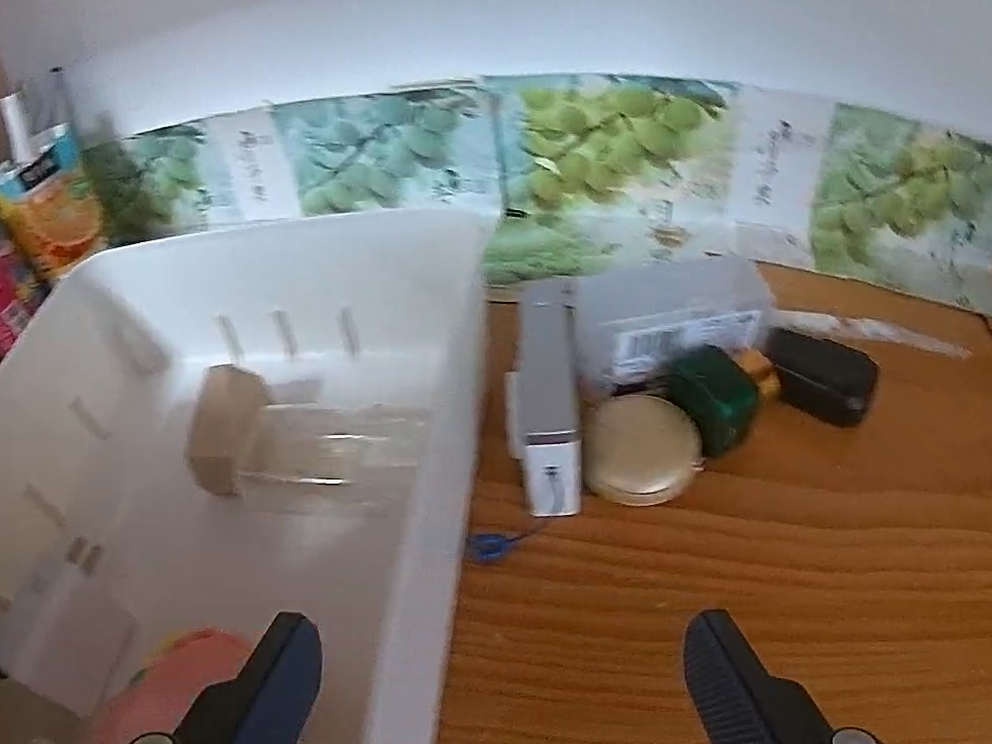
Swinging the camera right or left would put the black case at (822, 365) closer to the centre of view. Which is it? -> right
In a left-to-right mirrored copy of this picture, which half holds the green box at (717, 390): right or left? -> left
